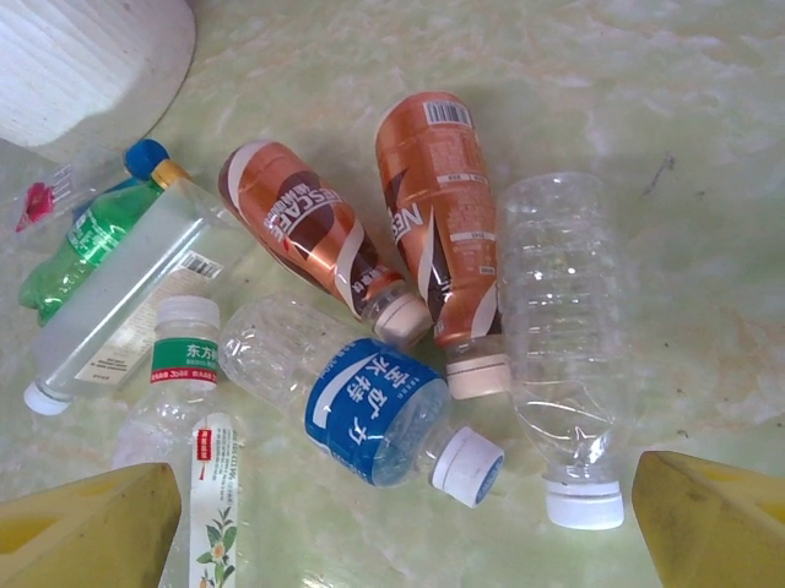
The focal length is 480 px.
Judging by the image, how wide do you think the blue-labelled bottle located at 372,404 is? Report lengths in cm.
6cm
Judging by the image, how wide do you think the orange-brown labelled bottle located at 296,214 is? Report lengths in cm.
5cm
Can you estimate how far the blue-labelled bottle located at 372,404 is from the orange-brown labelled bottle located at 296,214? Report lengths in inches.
5in
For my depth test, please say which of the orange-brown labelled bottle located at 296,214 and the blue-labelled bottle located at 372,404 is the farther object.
The orange-brown labelled bottle
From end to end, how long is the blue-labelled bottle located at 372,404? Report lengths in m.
0.16m
